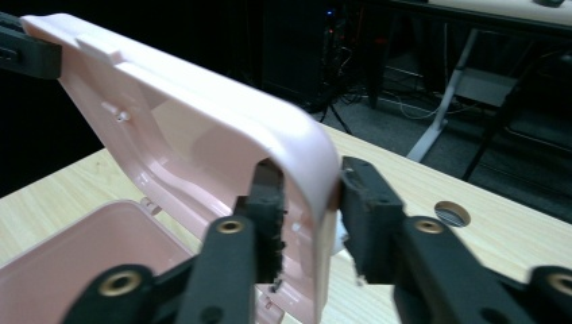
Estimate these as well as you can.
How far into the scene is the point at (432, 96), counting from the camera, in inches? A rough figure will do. 79 inches.
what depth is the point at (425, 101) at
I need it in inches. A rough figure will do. 78 inches.
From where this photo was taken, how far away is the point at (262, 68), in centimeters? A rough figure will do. 169 centimeters.
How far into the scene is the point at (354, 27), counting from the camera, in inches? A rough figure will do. 76 inches.
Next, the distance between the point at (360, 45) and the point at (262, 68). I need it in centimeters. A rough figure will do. 74 centimeters.
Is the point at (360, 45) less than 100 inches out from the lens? Yes.
